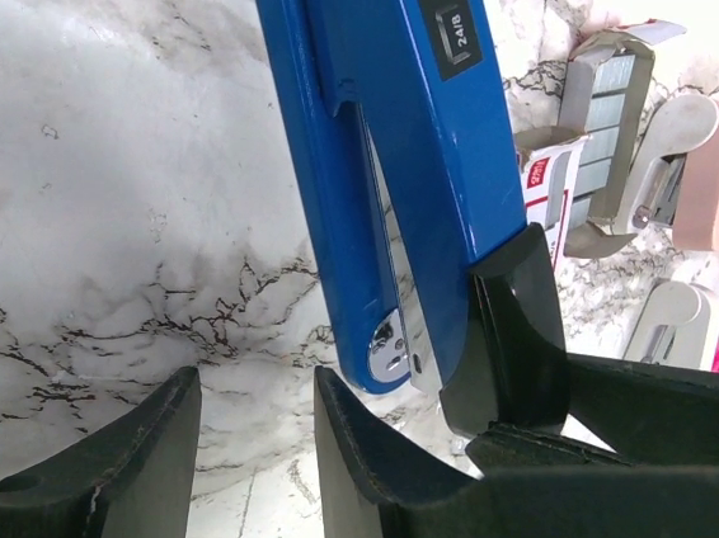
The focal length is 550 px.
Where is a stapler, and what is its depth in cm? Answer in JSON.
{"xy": [383, 61], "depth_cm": 10.7}
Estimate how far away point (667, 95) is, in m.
0.252
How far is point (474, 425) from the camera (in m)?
0.141
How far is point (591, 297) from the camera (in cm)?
28.1
